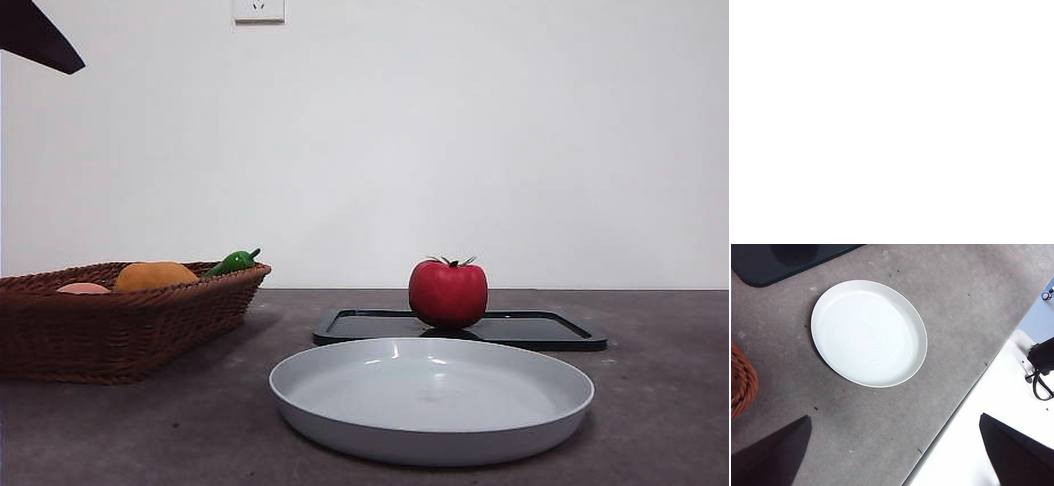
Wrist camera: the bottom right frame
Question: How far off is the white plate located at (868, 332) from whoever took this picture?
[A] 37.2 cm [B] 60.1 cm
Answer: A

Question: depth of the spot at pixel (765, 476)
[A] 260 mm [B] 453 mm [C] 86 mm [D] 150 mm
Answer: C

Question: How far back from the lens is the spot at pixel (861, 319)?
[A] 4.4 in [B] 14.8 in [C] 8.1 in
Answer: B

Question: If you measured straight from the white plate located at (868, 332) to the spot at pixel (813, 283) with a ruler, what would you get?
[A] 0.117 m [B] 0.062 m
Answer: A

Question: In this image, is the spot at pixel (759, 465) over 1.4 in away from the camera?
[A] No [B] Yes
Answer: B

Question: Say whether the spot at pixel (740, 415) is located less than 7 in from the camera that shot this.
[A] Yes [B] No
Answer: B

